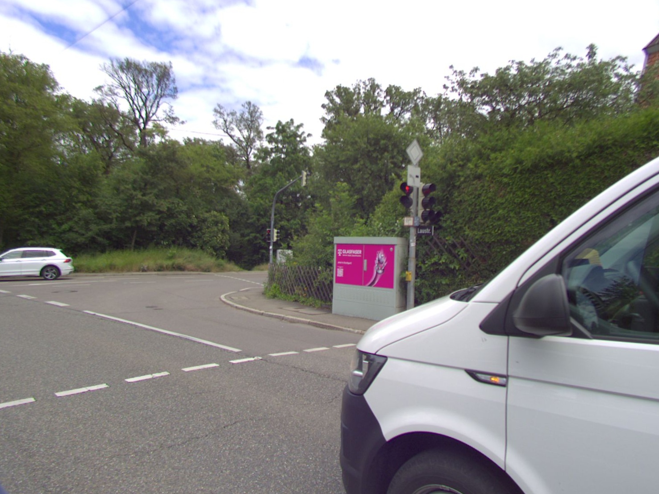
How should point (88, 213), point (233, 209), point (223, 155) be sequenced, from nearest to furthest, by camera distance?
point (88, 213), point (233, 209), point (223, 155)

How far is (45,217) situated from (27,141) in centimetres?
516

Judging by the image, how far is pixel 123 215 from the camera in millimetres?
31024

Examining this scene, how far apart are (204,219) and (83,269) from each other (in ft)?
38.8

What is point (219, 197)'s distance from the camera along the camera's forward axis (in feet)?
122

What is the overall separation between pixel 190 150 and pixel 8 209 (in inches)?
547

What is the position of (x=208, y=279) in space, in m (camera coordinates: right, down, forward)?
(-7.15, 1.83, 25.48)

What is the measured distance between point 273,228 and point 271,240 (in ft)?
12.2

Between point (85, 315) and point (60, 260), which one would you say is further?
point (60, 260)

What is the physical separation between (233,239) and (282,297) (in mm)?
22557

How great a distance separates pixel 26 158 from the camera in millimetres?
27993

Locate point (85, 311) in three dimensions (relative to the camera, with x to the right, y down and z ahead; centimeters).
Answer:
(-644, 163, 1143)

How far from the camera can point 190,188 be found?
3449cm

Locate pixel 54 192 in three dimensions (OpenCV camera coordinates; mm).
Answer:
(-19231, -3667, 30254)

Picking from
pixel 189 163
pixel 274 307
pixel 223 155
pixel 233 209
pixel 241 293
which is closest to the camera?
pixel 274 307

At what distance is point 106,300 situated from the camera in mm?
14243

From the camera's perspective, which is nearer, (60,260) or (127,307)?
(127,307)

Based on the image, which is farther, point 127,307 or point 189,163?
point 189,163

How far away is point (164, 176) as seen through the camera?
111 feet

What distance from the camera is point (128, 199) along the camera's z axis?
1209 inches

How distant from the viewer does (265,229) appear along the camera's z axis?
37.3 meters

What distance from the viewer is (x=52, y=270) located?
2247cm

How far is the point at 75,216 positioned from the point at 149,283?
41.0ft
